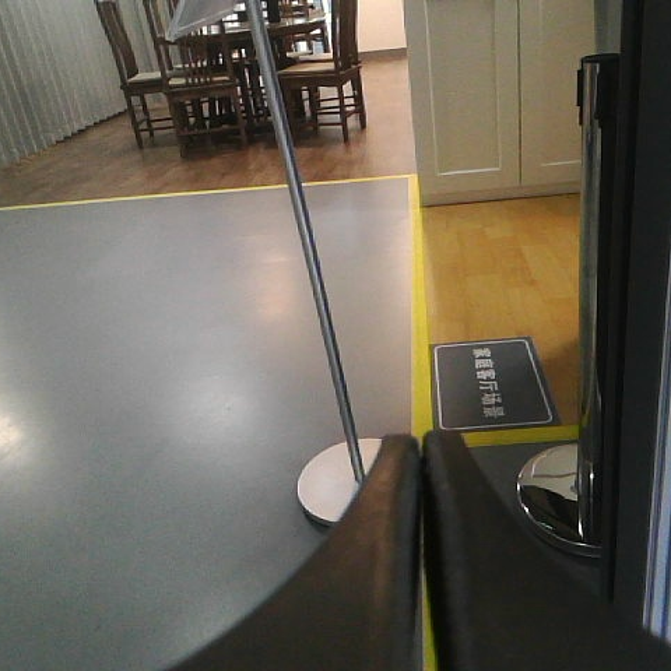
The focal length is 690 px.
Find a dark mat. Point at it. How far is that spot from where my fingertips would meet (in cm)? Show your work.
Where the fingertips would meet: pixel (418, 478), depth ≈ 12.0 cm
Dark mat: pixel (491, 380), depth ≈ 186.1 cm
Ahead = object depth - fingertip depth = 186.1 - 12.0 = 174.1 cm
Right of the fingertips ≈ 20.0 cm
Down from the fingertips ≈ 17.2 cm
Straight-line distance = √(ahead² + right² + down²) = √(174.1² + 20.0² + 17.2²) = 176.1 cm
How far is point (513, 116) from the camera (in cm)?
325.3
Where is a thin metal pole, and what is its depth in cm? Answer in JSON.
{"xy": [315, 280], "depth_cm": 124.7}
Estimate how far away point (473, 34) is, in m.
3.07
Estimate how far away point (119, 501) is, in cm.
156.1
